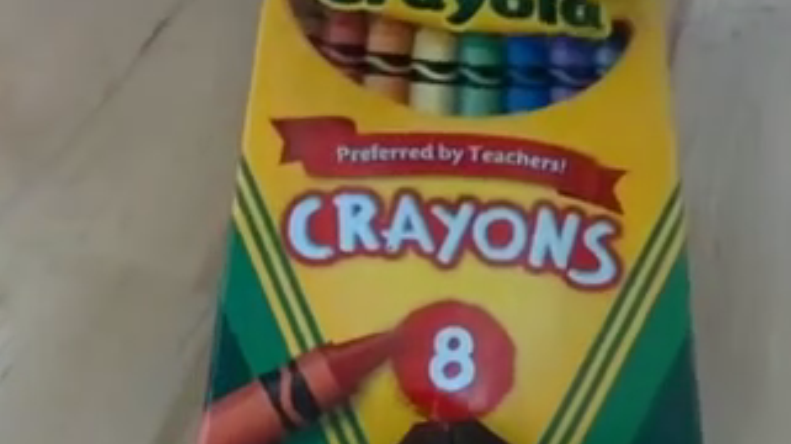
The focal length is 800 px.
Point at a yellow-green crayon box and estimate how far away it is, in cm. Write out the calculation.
Pixel: (459, 218)
Edge pixels: (235, 211), (684, 249)
Span in pixels = sqrt((684 - 235)^2 + (249 - 211)^2) = 451 px
Real span ≈ 6.3 cm
Distance = focal length * real span / span in pixels = 800 * 6.3 / 451 = 11.2 cm
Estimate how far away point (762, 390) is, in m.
0.126
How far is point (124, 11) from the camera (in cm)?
16.3
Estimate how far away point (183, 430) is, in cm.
12.2
